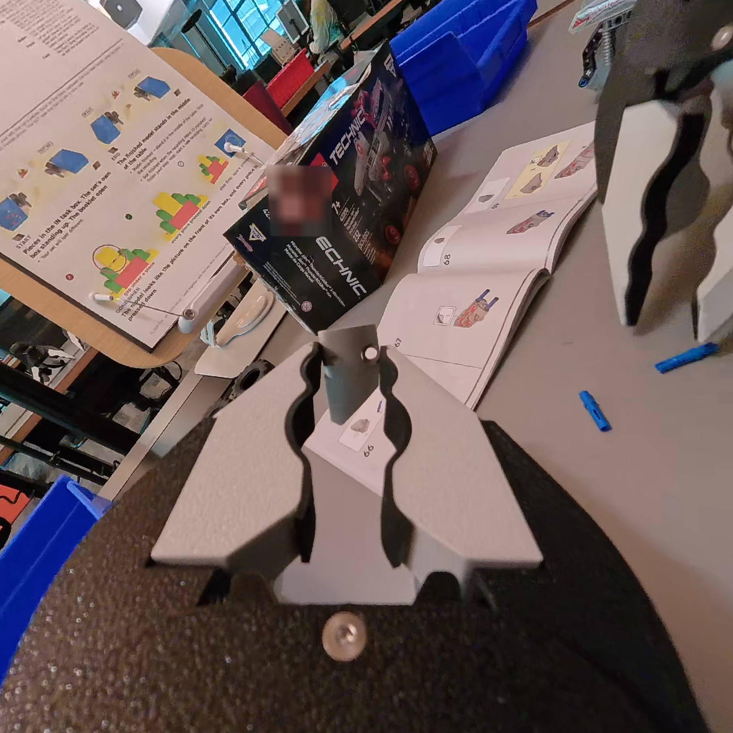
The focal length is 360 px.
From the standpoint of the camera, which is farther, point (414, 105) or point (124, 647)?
point (414, 105)

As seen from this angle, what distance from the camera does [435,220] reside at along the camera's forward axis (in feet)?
1.371

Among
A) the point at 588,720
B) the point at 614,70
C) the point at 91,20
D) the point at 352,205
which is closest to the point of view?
the point at 588,720

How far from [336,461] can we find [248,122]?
0.426 m

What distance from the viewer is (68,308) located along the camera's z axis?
13.48 inches

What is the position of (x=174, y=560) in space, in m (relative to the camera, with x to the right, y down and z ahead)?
(-0.033, 0.034, 0.060)

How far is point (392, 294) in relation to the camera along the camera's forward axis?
0.344 metres

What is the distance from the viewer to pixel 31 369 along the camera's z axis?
1310mm

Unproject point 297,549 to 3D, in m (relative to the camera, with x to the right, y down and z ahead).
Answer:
(-0.014, 0.038, 0.071)

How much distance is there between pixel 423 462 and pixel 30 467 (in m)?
4.255

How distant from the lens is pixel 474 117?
0.529m

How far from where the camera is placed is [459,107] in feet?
1.725

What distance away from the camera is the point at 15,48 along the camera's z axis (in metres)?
0.375

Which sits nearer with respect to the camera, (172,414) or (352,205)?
(352,205)

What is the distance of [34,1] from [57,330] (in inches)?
84.81

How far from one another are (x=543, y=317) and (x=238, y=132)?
413mm

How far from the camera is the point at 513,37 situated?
1.729 feet

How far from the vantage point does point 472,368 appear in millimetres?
253

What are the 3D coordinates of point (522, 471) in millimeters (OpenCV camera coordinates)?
(35, 24, 82)

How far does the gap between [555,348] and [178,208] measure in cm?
39.7

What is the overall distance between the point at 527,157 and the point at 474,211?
0.079m

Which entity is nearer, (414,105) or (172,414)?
(414,105)

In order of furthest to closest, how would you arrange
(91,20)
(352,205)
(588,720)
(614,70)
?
(91,20)
(352,205)
(614,70)
(588,720)
